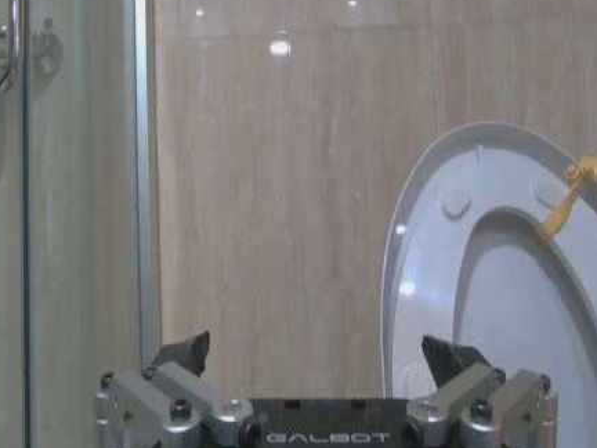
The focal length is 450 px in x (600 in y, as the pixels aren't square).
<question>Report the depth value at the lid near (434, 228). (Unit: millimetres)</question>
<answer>Depth: 636 mm.</answer>
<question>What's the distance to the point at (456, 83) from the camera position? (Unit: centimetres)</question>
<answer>That's 92.9 cm.</answer>
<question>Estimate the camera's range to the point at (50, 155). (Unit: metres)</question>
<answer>Its depth is about 0.576 m.</answer>
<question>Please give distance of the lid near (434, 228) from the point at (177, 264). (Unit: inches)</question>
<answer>Looks like 20.3 in.</answer>
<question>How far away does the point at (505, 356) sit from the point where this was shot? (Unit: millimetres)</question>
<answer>Approximately 633 mm.</answer>
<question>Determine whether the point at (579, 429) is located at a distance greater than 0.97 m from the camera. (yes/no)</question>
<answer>No.</answer>
